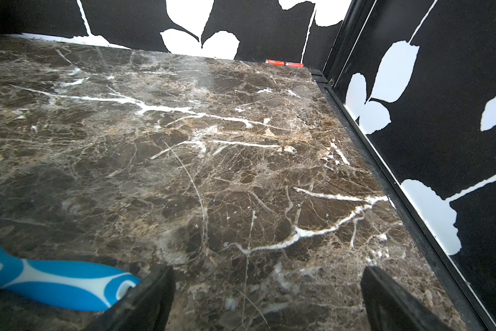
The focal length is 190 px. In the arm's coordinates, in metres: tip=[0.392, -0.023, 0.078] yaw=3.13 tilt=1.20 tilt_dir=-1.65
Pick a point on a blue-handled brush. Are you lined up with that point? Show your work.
Blue-handled brush: at (79, 286)
Going straight down, the gripper lands at: (252, 300)
Error right in the image ≈ -0.110 m
Error up in the image ≈ 0.001 m
Image right, in the arm's axes = (cos(yaw), sin(yaw)) = (cos(3.13), sin(3.13)) = (-1.000, 0.012)
Image up, in the arm's axes = (-sin(yaw), cos(yaw)) = (-0.012, -1.000)
Move = error right * image right + error up * image up = -0.110 * (-1.000, 0.012) + 0.001 * (-0.012, -1.000) = (0.110, -0.002) m
Target = tip + move = (0.392, -0.023) + (0.110, -0.002) = (0.502, -0.025) m
Distance to move = sqrt(0.110^2 + (-0.002)^2) = 0.110 m
Lined up (within 0.02 m)? 0.110 >= 0.02, so no
